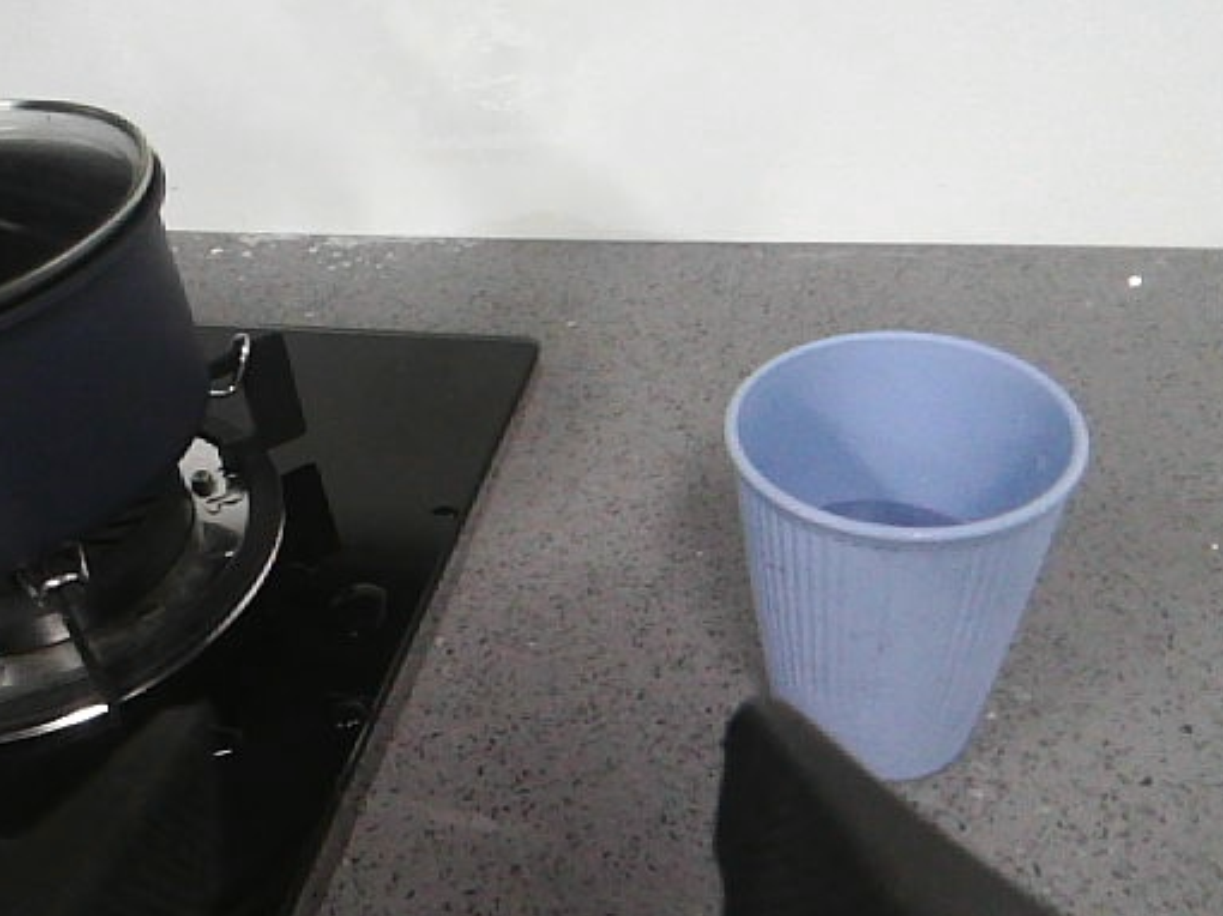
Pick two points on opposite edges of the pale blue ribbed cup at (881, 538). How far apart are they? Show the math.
Physical span ~ 7.8 cm
Opposite edges: (735, 477), (1029, 601)
Span in the image = sqrt((1029 - 735)**2 + (601 - 477)**2) = 319 px
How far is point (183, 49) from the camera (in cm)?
58.2
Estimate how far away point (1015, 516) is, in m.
0.258
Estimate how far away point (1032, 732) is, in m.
0.342
